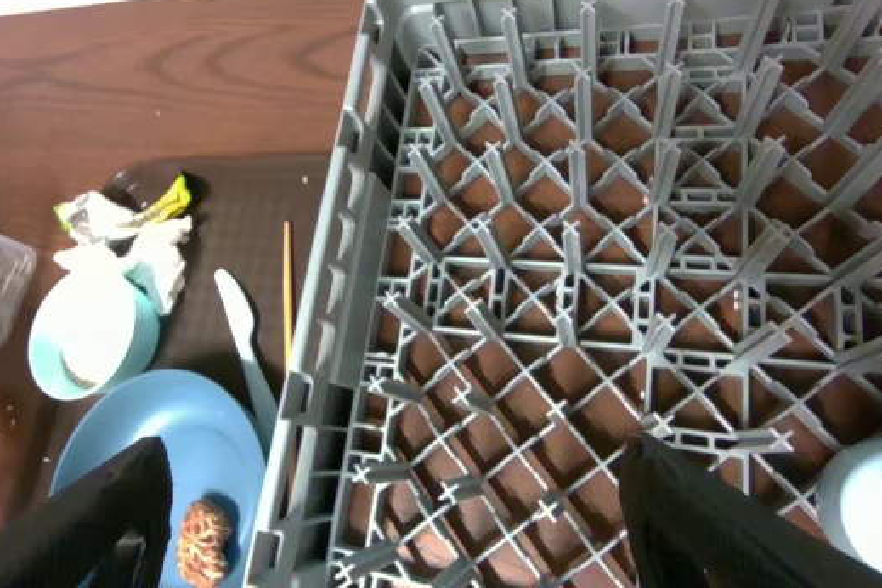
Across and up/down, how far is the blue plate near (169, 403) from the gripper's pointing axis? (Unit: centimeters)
You'd move 19.3 cm left and 21.2 cm down.
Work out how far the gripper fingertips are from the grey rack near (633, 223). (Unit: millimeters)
348 mm, roughly.
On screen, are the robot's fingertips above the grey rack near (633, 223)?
No.
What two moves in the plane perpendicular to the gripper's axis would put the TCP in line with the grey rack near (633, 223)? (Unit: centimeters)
You'd move 16.4 cm right and 5.5 cm down.
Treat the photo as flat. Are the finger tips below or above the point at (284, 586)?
In the photo, the finger tips are above the point at (284, 586).
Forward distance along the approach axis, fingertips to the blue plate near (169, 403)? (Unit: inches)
That'd be 11.8 in.
